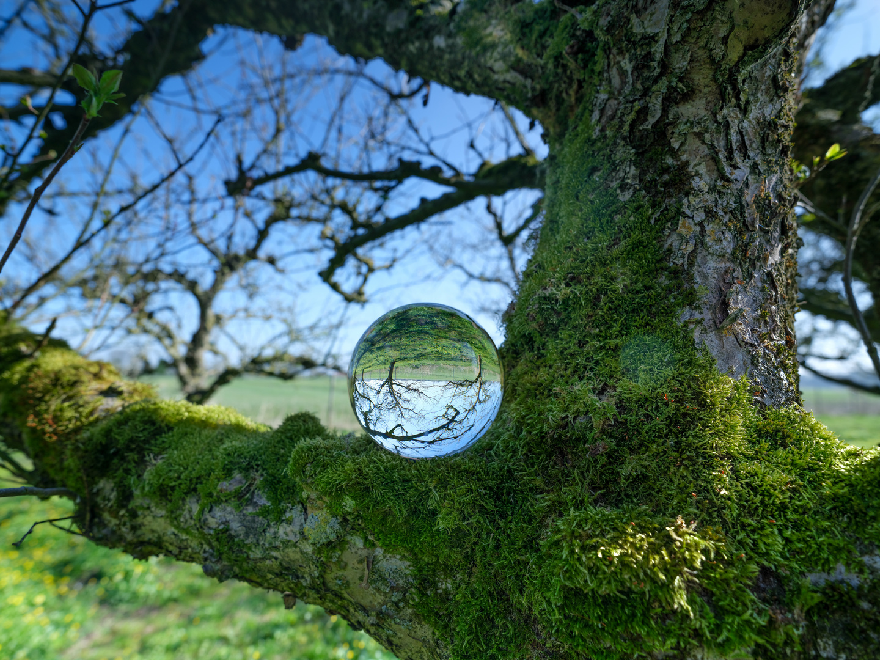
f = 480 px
[INFO] the glass sphere - width: 3.1in
[INFO] viewer distance to the glass sphere: 9.6in
